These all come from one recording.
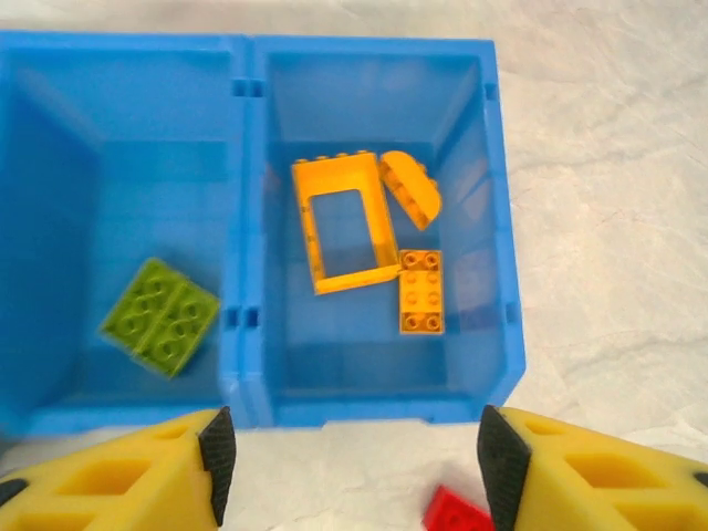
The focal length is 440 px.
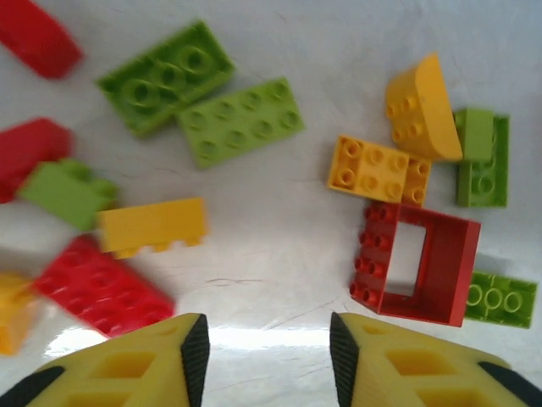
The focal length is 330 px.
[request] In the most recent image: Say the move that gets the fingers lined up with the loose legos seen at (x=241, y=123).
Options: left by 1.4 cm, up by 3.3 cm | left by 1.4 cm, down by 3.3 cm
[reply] left by 1.4 cm, up by 3.3 cm
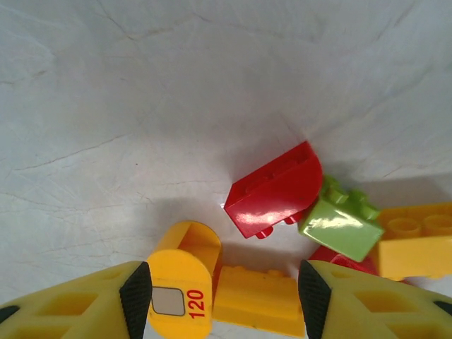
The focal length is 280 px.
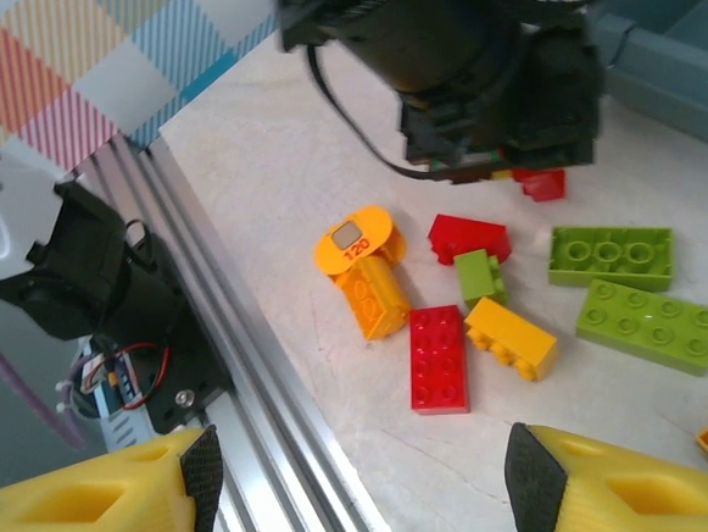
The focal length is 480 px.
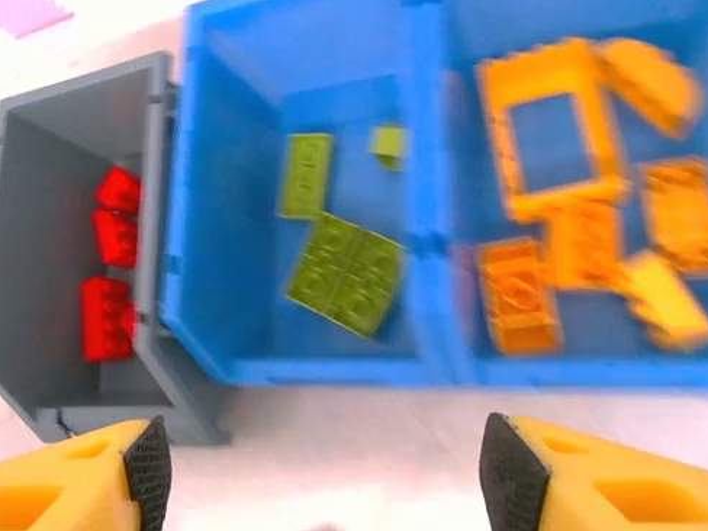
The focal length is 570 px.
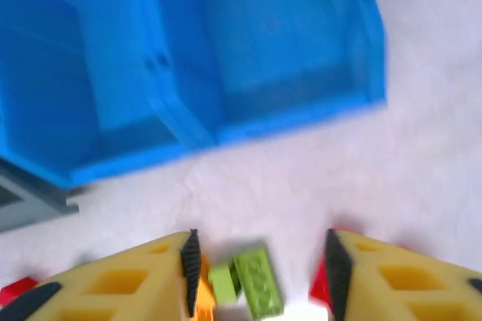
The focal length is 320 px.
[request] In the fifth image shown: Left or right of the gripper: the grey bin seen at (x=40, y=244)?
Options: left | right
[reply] left
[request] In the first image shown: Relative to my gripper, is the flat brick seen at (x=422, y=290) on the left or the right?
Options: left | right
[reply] right
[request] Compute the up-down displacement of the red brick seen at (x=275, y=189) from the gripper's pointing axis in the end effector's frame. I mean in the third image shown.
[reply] up by 1.1 cm
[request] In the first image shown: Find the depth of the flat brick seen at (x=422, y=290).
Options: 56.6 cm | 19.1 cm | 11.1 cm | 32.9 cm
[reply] 32.9 cm
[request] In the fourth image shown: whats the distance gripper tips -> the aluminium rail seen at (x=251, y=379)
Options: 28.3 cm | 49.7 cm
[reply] 28.3 cm
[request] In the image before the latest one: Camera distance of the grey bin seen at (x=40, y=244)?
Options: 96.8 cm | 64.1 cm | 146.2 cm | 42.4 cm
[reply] 42.4 cm
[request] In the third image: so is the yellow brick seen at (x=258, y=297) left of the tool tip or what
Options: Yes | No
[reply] No
